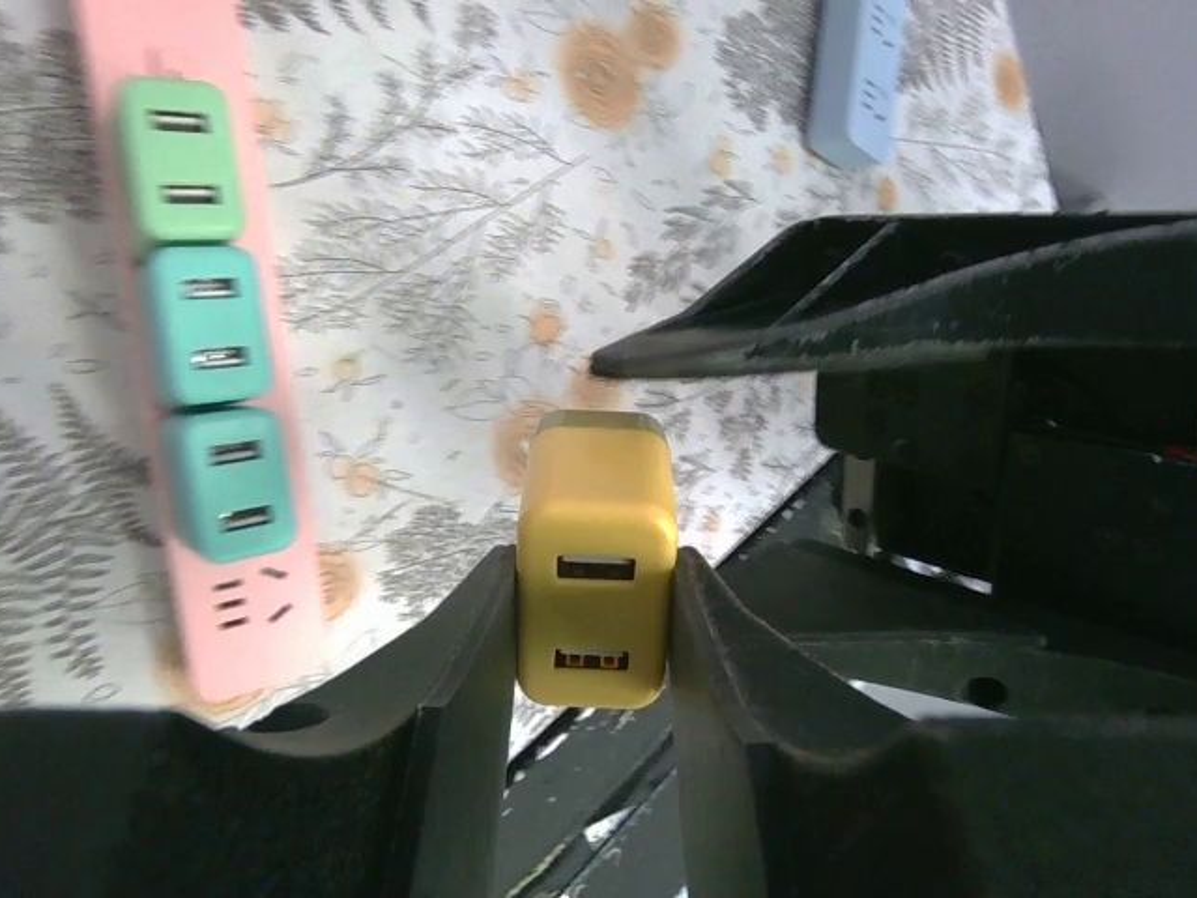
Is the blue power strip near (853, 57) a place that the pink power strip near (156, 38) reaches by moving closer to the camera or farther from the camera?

Farther

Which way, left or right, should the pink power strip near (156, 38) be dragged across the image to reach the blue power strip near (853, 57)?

Right

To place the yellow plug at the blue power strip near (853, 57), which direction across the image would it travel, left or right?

Right

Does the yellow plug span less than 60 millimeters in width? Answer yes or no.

Yes

